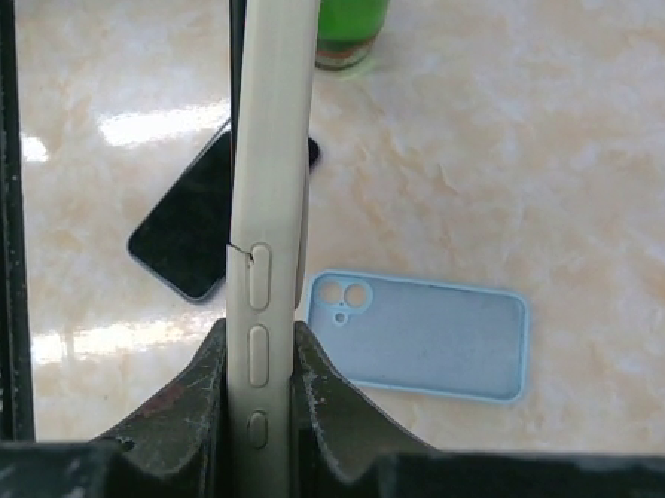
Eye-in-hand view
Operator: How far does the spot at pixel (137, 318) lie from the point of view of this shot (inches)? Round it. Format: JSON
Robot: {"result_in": 16}
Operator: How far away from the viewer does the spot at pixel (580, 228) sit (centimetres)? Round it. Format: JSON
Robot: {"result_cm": 43}
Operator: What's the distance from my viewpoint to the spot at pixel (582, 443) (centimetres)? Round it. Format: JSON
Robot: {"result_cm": 40}
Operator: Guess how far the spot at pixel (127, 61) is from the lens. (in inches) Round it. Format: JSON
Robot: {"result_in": 17}
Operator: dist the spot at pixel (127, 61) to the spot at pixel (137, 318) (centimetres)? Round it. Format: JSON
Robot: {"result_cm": 20}
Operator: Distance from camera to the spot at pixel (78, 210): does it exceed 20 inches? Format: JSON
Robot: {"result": false}
